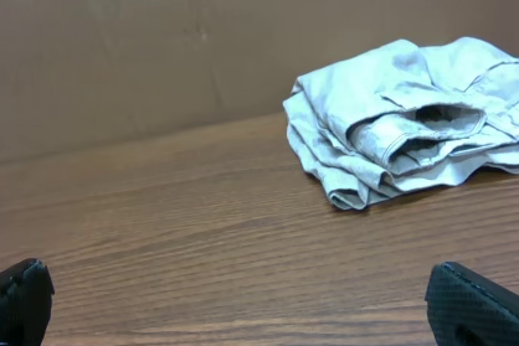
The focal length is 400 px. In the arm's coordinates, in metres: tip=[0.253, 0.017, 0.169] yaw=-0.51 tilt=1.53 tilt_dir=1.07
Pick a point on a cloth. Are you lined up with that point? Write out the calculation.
Cloth: at (409, 115)
Where the gripper would land if lowered vertically: below the picture
Offset right in the picture ≈ 0.149 m
Offset up in the picture ≈ 0.309 m
Picture right, in the arm's axes = (cos(yaw), sin(yaw)) = (cos(-0.51), sin(-0.51)) = (0.873, -0.488)
Picture up, in the arm's axes = (-sin(yaw), cos(yaw)) = (0.488, 0.873)
Move = offset right · picture right + offset up · picture up = 0.149 · (0.873, -0.488) + 0.309 · (0.488, 0.873) = (0.281, 0.197) m
New position = tip + move = (0.253, 0.017) + (0.281, 0.197) = (0.534, 0.214) m
Length of the move = √(0.281² + 0.197²) = 0.343 m
Lined up (within 0.02 m)? 0.343 ≥ 0.02, so no
